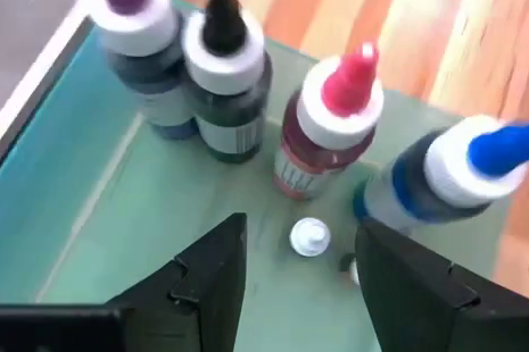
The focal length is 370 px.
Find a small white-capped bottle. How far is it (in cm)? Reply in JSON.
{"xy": [308, 236], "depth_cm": 16.2}
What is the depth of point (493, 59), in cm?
24.1
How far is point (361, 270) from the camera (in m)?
0.10
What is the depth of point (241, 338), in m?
0.19
